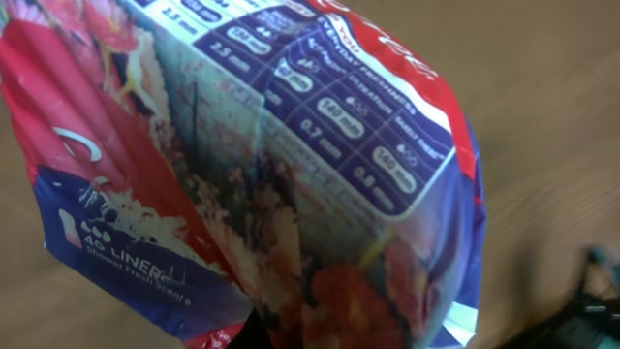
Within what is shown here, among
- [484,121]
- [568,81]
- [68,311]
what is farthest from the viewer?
[568,81]

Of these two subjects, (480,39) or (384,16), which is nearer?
(384,16)

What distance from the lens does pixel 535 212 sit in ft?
1.862

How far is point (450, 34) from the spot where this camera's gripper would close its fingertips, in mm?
592

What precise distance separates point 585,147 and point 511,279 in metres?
0.314

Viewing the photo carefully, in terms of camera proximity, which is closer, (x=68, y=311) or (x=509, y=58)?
(x=68, y=311)

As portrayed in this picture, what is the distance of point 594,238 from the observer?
23.51 inches

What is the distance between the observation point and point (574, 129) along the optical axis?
61.1 centimetres

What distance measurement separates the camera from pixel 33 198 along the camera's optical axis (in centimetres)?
37.0

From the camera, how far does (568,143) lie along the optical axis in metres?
0.603

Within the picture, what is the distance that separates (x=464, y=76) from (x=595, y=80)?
12.72 inches

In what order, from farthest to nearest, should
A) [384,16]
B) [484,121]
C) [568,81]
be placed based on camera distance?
1. [568,81]
2. [484,121]
3. [384,16]

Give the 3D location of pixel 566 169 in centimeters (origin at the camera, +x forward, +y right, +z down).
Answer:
(59.6, 48.8, -1.2)

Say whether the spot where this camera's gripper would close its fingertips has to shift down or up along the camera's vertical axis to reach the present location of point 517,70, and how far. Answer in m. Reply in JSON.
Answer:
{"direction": "up", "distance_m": 0.231}

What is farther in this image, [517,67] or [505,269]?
[517,67]

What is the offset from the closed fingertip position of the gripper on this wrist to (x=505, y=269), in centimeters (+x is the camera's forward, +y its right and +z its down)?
(44.4, 33.6, 13.0)

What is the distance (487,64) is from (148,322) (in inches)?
26.58

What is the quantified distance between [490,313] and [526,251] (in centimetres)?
13.0

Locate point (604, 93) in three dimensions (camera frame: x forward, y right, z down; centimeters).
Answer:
(64.2, 60.5, -16.8)

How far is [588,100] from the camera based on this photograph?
2.060ft

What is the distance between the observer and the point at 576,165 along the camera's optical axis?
60.4 cm

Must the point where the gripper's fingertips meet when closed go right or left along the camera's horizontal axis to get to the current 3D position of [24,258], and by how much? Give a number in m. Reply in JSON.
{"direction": "left", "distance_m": 0.334}

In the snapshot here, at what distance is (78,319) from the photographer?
1.220 feet

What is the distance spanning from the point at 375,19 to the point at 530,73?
12.92 inches

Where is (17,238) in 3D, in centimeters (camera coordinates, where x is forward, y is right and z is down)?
(36.4, -34.2, 7.4)

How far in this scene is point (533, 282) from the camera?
551mm

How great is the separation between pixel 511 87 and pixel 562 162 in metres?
0.176
